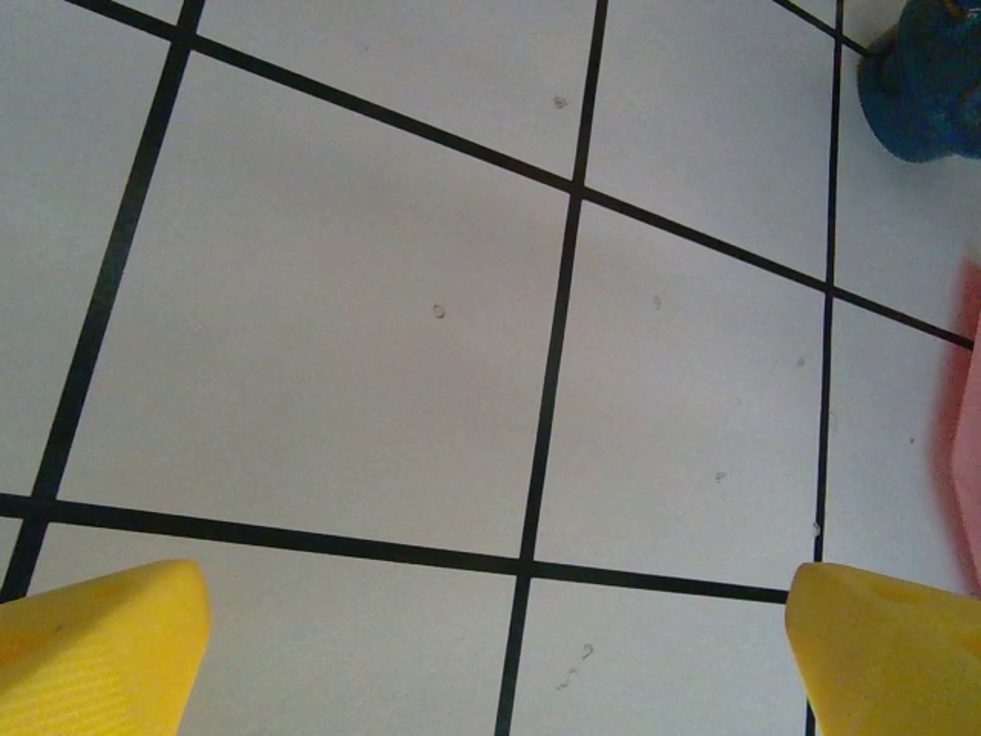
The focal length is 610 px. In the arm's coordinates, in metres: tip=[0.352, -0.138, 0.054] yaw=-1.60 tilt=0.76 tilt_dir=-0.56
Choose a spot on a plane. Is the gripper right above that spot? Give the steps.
Plane: at (969, 445)
Where the gripper would land: (408, 558)
Error right in the image ~ 0.212 m
Error up in the image ~ 0.029 m
Image right, in the arm's axes = (cos(yaw), sin(yaw)) = (cos(-1.60), sin(-1.60)) = (-0.029, -1.000)
Image up, in the arm's axes = (-sin(yaw), cos(yaw)) = (1.000, -0.029)
Move = error right * image right + error up * image up = 0.212 * (-0.029, -1.000) + 0.029 * (1.000, -0.029) = (0.023, -0.213) m
Goal = tip + move = (0.352, -0.138) + (0.023, -0.213) = (0.375, -0.351) m
Length of the move = sqrt(0.023**2 + (-0.213)**2) = 0.214 m
Lined up (within 0.02 m)? 0.214 >= 0.02, so no
